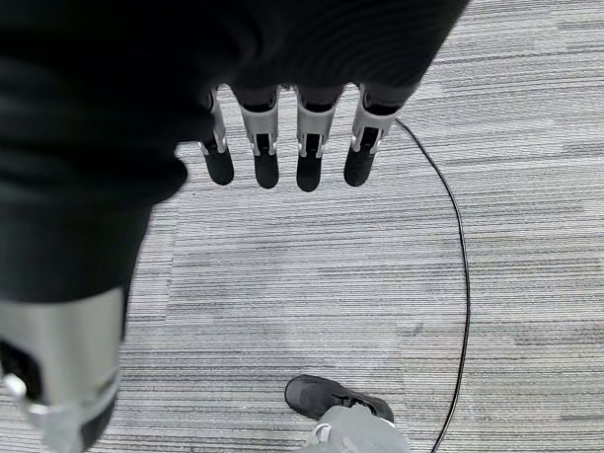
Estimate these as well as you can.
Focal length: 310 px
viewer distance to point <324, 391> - 0.51 meters
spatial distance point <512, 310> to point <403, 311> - 0.18 meters
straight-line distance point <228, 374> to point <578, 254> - 0.66 meters
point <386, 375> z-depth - 0.53 meters
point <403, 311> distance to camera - 0.56 meters
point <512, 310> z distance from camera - 0.55 meters
